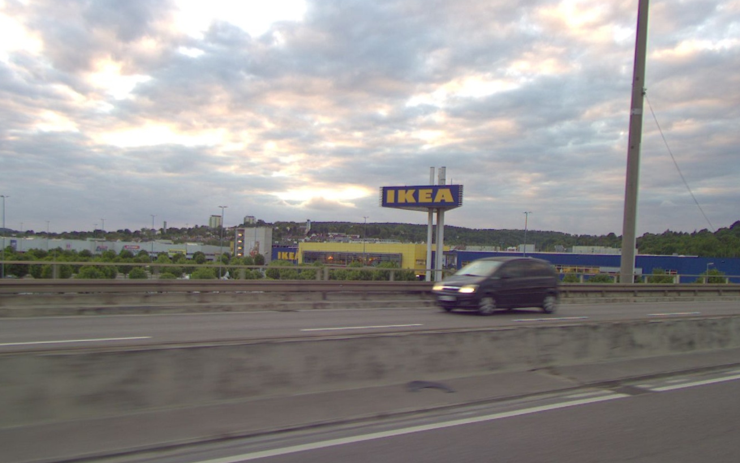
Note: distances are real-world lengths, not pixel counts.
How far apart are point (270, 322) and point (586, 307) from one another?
12051 mm

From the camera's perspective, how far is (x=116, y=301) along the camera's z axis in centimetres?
1339

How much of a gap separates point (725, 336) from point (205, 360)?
9916 mm

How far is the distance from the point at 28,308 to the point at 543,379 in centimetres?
1082

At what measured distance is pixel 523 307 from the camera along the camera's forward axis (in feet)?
54.5

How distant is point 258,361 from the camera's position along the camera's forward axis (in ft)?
18.3

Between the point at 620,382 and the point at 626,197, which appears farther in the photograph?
the point at 626,197

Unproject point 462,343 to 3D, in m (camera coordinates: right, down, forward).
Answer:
(1.18, 1.38, 7.18)

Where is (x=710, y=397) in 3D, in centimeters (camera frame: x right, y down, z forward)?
(407, 192, 686)

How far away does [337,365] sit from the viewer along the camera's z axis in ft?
19.9

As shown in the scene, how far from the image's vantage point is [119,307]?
12.9m

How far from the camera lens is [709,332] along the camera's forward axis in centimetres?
1047

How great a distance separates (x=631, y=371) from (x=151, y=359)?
6434 millimetres

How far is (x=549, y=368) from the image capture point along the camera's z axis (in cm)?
757

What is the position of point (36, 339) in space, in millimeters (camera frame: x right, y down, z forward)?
(-5314, 1648, 8452)

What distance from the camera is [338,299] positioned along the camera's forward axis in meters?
17.0

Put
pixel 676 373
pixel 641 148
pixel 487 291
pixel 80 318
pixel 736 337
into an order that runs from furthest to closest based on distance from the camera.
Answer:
pixel 641 148 → pixel 487 291 → pixel 80 318 → pixel 736 337 → pixel 676 373

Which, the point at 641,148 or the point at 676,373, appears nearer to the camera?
the point at 676,373

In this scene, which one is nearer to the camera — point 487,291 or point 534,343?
point 534,343

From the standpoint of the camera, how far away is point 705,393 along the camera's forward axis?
7.12 metres

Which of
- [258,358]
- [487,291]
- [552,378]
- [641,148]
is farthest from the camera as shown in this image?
[641,148]

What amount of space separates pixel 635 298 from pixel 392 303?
13.2 metres

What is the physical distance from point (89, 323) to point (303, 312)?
5.22 meters
